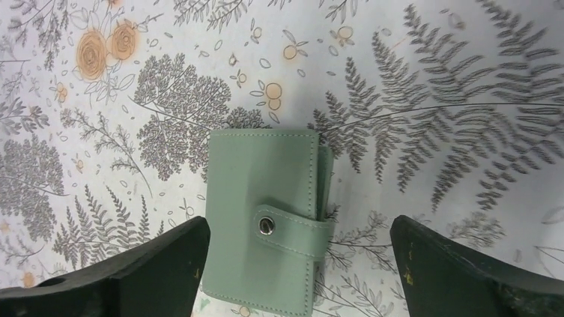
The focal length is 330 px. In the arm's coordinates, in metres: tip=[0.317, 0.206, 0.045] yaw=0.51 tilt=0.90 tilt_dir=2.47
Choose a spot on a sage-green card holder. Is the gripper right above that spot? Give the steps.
Sage-green card holder: at (268, 164)
Going straight down, the gripper lands at: (318, 216)
Error right in the image ≈ -0.030 m
Error up in the image ≈ 0.027 m
Image right, in the arm's axes = (cos(yaw), sin(yaw)) = (cos(0.51), sin(0.51)) = (0.873, 0.488)
Image up, in the arm's axes = (-sin(yaw), cos(yaw)) = (-0.488, 0.873)
Move = error right * image right + error up * image up = -0.030 * (0.873, 0.488) + 0.027 * (-0.488, 0.873) = (-0.039, 0.009) m
Target = tip + move = (0.317, 0.206) + (-0.039, 0.009) = (0.278, 0.215) m
Length of the move = sqrt((-0.039)^2 + 0.009^2) = 0.040 m
Lined up (within 0.02 m)? 0.040 >= 0.02, so no
